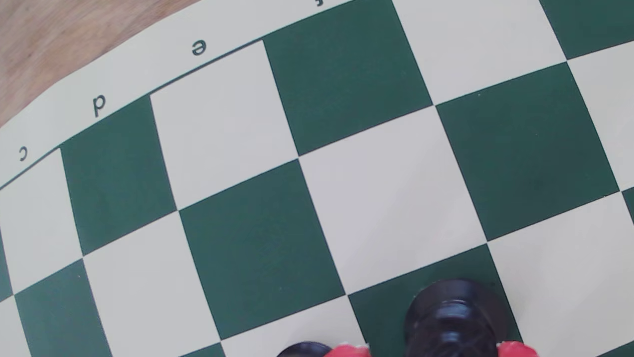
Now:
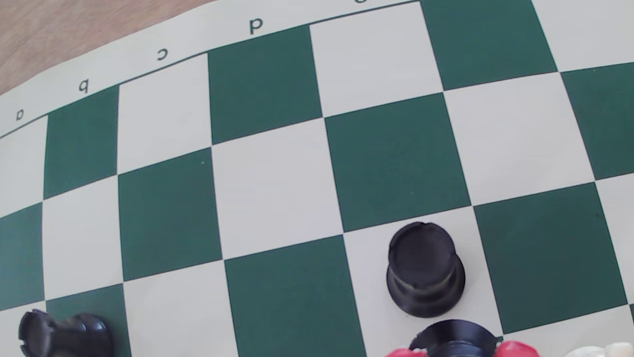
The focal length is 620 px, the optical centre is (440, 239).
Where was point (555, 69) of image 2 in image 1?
[429, 102]
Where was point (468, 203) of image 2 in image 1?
[342, 292]
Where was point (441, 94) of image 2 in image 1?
[297, 161]
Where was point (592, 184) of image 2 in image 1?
[484, 247]
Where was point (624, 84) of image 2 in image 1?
[519, 105]
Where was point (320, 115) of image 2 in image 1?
[174, 208]
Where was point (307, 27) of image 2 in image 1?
[147, 98]
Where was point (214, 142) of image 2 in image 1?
[84, 252]
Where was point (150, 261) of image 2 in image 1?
out of view
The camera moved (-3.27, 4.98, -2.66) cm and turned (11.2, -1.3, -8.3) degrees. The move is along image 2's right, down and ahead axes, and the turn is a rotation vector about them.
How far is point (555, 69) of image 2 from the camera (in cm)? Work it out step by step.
In image 1: (429, 102)
Lens distortion: too large to triangulate
Depth by eye: about 18.7 cm
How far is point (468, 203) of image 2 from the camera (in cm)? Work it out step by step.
In image 1: (342, 292)
Lens distortion: small
Without the rotation = (342, 292) rotated by (-11.2, 1.3, 8.3) degrees = (337, 402)
Shift in y = 402 - 203 = 199 px
Pixels from centre = 402 - 239 = 163 px
Depth = (focal length * move down - pixels from centre * move ahead) / shift = (620 * 4.98 - 163 * (-2.66)) / 199 = (3087.6 - (-433.58)) / 199 = 3521.18 / 199 = 17.7 cm
